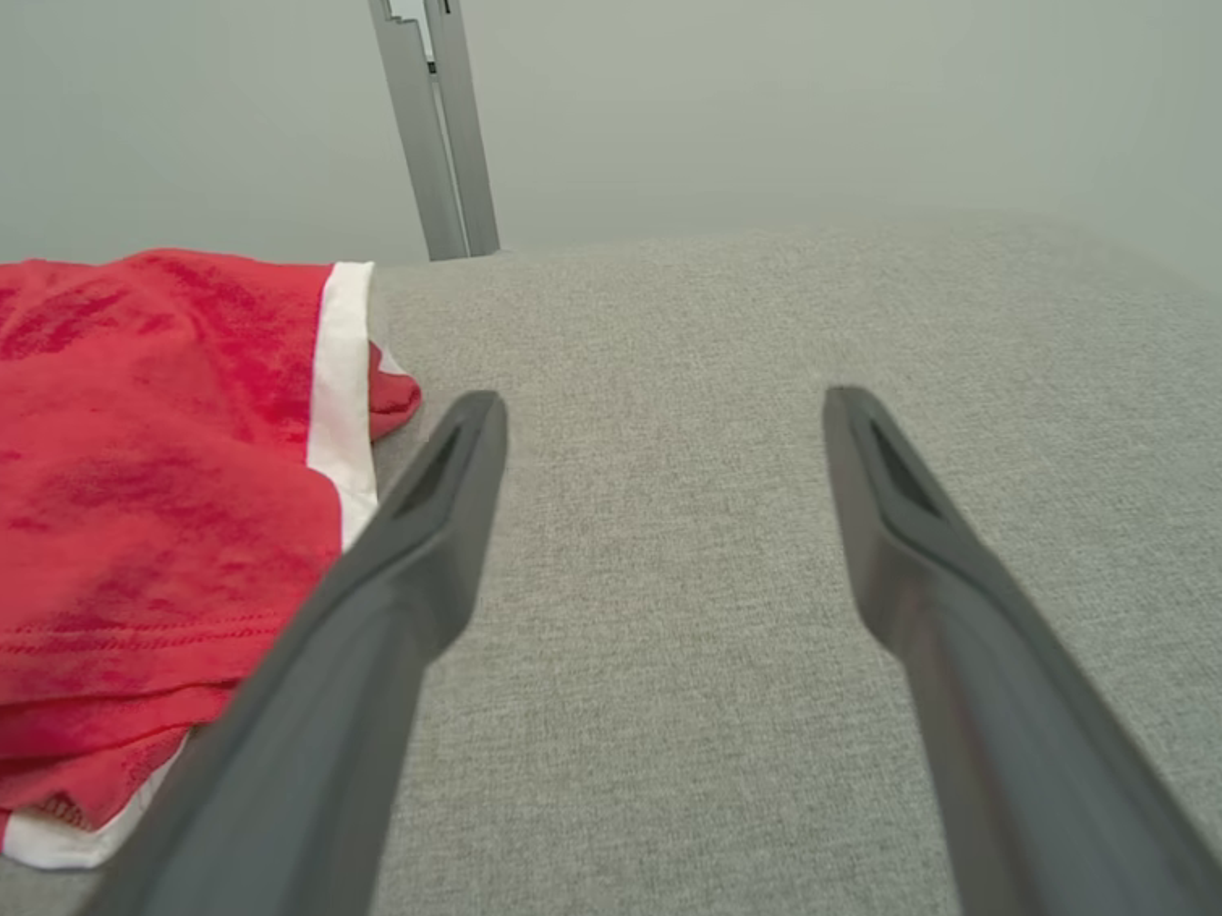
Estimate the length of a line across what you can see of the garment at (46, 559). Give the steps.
Physical size ≈ 16.3 cm
Edges: (9, 857), (84, 266)
Size in pixels = √((84 - 9)² + (857 - 266)²) = 596 px
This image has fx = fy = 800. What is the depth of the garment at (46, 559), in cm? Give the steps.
Distance = focal length × physical size / size in pixels = 800 × 16.3 / 596 = 21.9 cm
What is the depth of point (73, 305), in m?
0.246
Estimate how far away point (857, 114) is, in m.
0.714
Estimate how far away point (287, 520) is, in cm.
23.2
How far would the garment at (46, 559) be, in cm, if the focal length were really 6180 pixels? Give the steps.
Distance = focal length × physical size / size in pixels = 6180 × 16.3 / 596 = 169.0 cm
